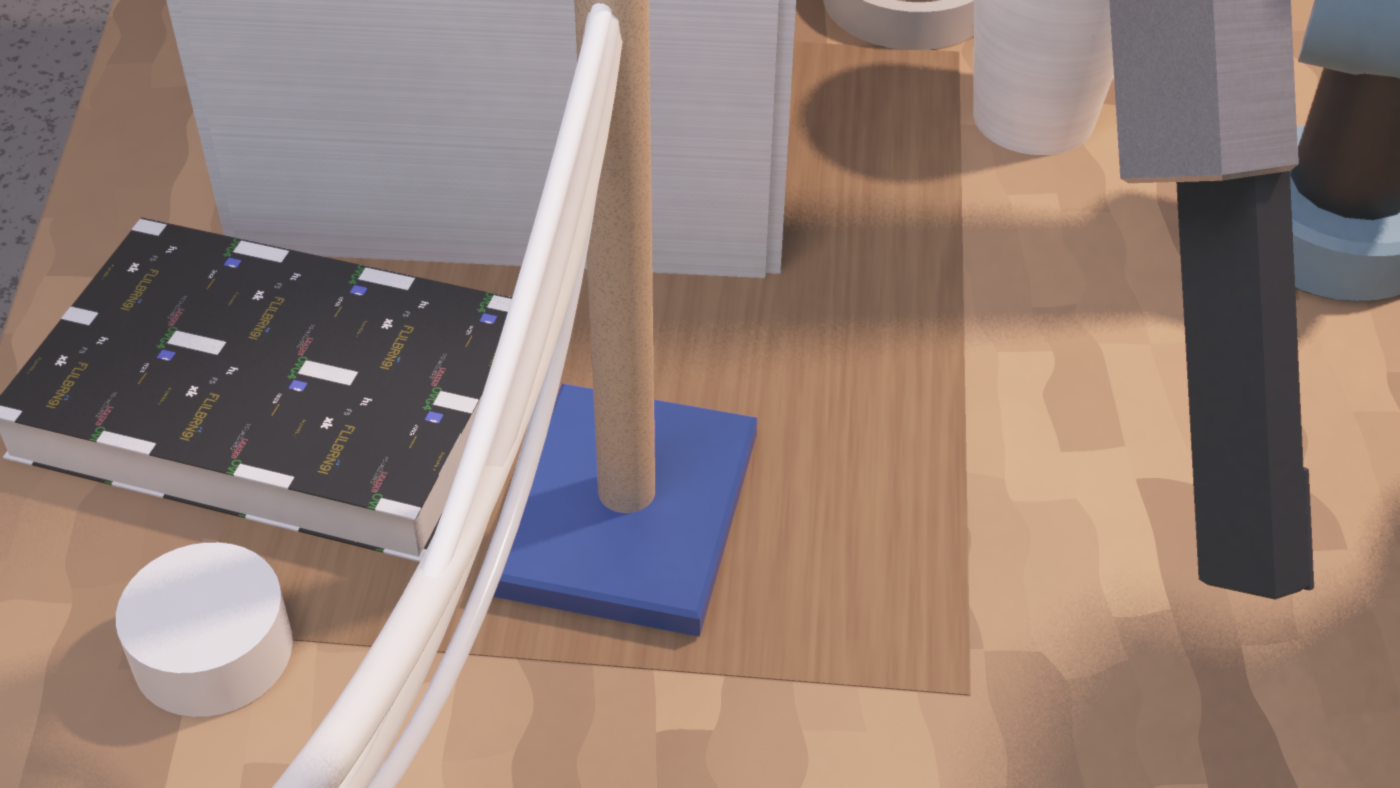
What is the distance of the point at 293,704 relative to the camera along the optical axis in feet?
2.133

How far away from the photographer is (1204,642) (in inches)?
26.51

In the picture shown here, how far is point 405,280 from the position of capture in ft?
2.521

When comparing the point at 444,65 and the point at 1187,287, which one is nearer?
the point at 1187,287

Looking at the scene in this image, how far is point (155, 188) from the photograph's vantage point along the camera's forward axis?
2.797ft

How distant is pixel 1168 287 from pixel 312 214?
1.286 ft

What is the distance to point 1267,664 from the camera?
667 millimetres

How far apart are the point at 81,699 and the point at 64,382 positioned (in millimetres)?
142

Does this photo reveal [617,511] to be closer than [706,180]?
Yes

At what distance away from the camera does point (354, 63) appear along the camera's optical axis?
739 mm

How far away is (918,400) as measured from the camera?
0.759 meters

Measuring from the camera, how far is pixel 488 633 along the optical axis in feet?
2.205

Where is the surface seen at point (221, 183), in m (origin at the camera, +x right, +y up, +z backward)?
(-0.215, 0.095, -0.795)

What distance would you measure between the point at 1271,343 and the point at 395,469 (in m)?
0.446

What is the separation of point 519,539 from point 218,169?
9.37 inches

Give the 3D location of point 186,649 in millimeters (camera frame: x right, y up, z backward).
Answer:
(-183, -91, -632)

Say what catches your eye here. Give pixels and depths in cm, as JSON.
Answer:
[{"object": "cap", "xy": [205, 629], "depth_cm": 63.8}]

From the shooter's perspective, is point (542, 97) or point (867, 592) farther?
point (542, 97)
